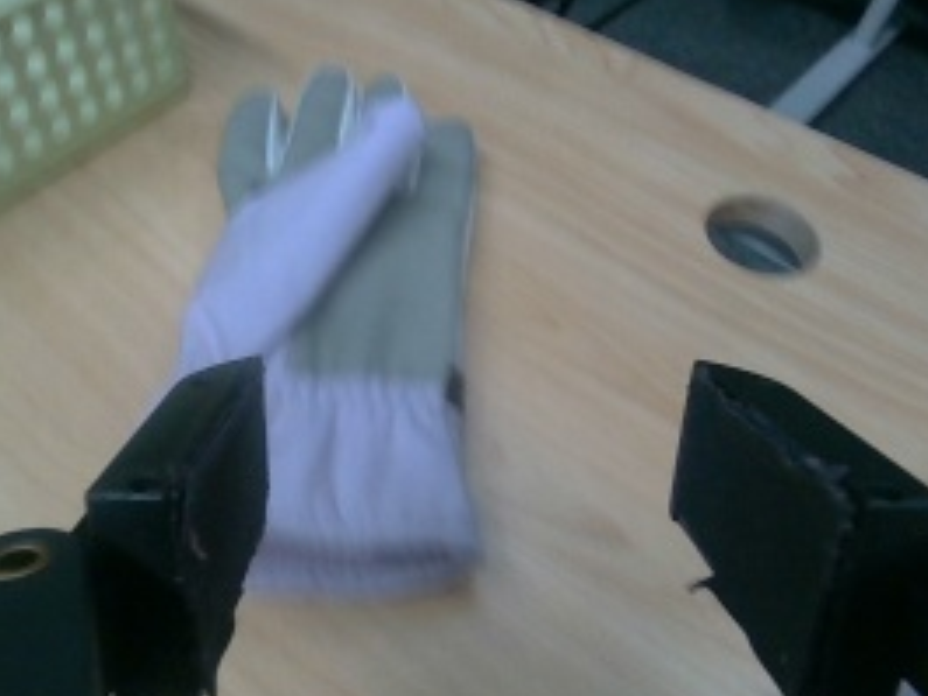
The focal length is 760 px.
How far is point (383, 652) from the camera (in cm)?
23.5
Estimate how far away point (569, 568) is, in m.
0.251
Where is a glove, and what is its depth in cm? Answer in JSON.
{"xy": [330, 292], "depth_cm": 27.8}
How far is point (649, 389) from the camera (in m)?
0.290
